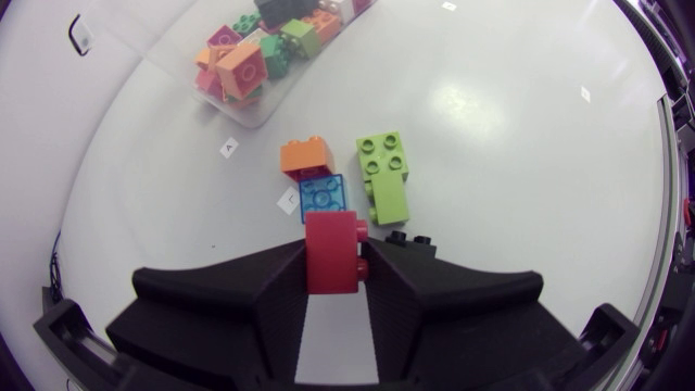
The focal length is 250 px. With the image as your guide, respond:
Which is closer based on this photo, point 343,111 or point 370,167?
point 370,167

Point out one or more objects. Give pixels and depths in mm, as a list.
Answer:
- brick [331,239]: 95 mm

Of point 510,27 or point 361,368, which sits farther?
point 510,27

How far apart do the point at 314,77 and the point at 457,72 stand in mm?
135

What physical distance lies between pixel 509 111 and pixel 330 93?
0.537 feet

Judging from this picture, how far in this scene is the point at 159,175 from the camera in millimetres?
231

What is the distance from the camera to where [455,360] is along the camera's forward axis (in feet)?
0.116

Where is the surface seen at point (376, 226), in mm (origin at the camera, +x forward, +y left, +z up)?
(171, -28, -35)

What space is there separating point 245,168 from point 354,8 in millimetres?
199

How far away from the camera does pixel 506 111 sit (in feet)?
0.571

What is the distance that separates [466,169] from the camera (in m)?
0.169

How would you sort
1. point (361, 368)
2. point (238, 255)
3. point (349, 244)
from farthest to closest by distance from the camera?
point (238, 255) > point (361, 368) > point (349, 244)

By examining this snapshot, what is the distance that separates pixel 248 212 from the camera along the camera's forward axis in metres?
0.194

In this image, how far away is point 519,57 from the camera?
0.185 m

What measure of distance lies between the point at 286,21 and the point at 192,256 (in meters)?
0.219

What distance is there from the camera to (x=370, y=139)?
167 millimetres

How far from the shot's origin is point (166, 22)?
0.083m

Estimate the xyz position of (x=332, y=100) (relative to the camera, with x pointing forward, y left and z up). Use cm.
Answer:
(20.8, 0.4, 6.7)
